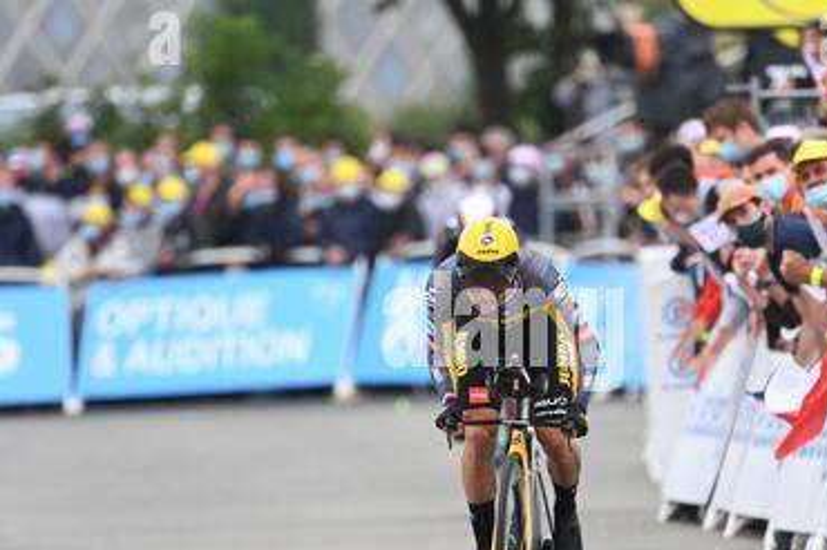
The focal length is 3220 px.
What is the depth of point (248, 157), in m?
32.75
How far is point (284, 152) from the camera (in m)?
33.70
